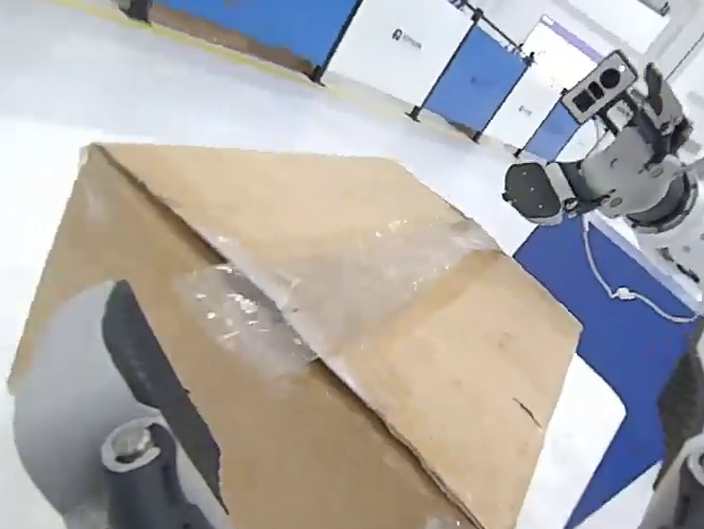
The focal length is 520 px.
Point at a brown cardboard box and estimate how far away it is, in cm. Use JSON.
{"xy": [377, 401], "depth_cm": 20.4}
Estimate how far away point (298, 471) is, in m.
0.212
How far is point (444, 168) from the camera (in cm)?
442.7
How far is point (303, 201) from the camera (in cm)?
29.3
